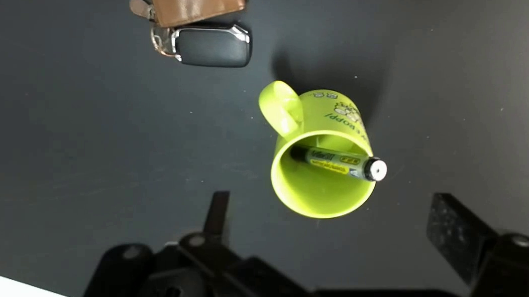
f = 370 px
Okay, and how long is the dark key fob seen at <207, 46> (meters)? The length of the dark key fob seen at <207, 46> is about 0.074 m.
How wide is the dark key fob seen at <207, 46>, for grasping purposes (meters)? The real width of the dark key fob seen at <207, 46> is roughly 0.035 m.
